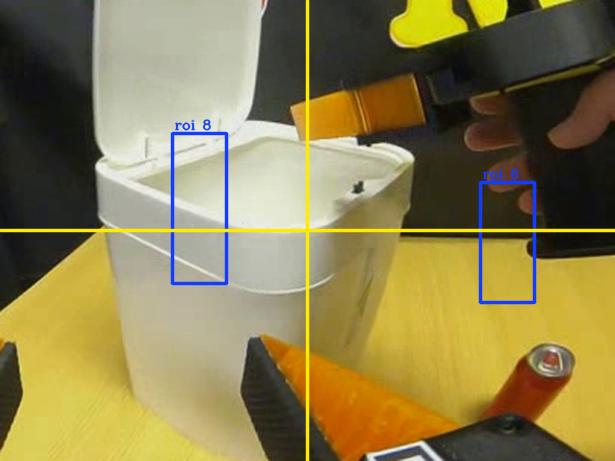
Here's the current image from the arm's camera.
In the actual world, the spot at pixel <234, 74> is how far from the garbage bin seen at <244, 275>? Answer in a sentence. The distance separating the spot at pixel <234, 74> and the garbage bin seen at <244, 275> is roughly 24.2 cm.
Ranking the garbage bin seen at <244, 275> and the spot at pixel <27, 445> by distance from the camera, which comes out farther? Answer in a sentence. When the garbage bin seen at <244, 275> and the spot at pixel <27, 445> are compared by camera distance, the farther is the spot at pixel <27, 445>.
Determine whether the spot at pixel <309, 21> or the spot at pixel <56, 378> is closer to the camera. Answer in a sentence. Comparing how far the spot at pixel <309, 21> and the spot at pixel <56, 378> are from the camera, the nearer is the spot at pixel <56, 378>.
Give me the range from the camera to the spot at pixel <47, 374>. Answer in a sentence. Along the camera's viewing axis, the spot at pixel <47, 374> is 44.7 cm out.
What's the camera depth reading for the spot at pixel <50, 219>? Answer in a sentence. The distance between the lens and the spot at pixel <50, 219> is 80.2 cm.
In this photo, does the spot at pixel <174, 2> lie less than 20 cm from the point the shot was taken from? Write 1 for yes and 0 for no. 0
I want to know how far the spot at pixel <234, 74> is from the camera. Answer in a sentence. The distance between the lens and the spot at pixel <234, 74> is 41.8 cm.
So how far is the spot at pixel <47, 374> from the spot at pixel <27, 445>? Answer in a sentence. As the crow flies, the spot at pixel <47, 374> to the spot at pixel <27, 445> is 10.9 cm.
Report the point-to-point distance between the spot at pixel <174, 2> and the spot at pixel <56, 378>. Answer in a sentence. The spot at pixel <174, 2> and the spot at pixel <56, 378> are 43.5 cm apart.
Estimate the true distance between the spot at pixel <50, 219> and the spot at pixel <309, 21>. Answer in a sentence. The estimated distance from the spot at pixel <309, 21> to the spot at pixel <50, 219> is 60.5 cm.
